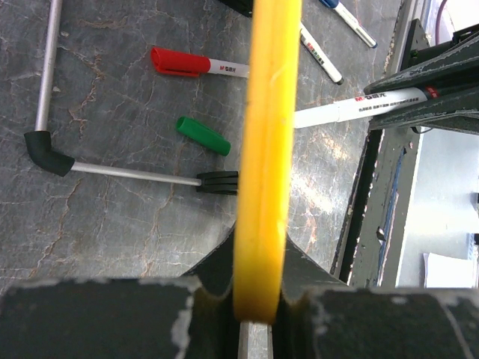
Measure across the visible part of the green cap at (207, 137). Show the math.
Real size ≈ 4.4 cm
Edge pixels: (177, 120), (229, 149)
Size in the image = √((229 - 177)² + (149 - 120)²) = 60 px
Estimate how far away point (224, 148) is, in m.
0.24
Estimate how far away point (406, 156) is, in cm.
49.8
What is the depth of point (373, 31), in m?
0.45
